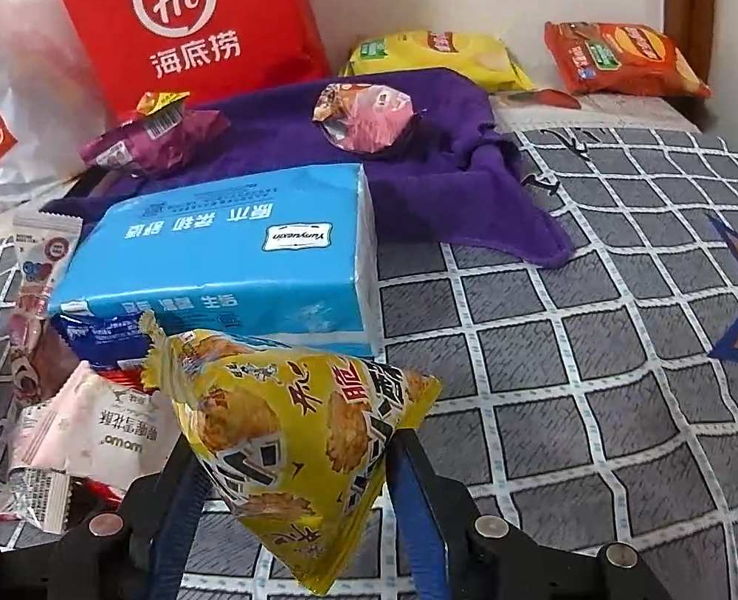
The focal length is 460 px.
Question: Estimate how far from the lens the yellow snack bag at pixel (291,446) is. Answer in cm.
Answer: 8.9 cm

Question: What is the distance between the camera and point (657,414)? Answer in cm.
Answer: 16.2 cm

Question: How far is point (22,539) from me, looking through this camera? Answer in cm.
Answer: 14.0 cm

Question: how far between the yellow snack bag at pixel (291,446) and point (58,415)
Answer in cm.
Answer: 11.7 cm

Question: Let me know the depth of point (659,173). Answer in cm.
Answer: 28.5 cm

Question: Point (58,415) is how far from the camera? Answer in cm.
Answer: 14.2 cm

Question: How far is point (132,221) to point (657,414)? Answer in cm.
Answer: 26.6 cm

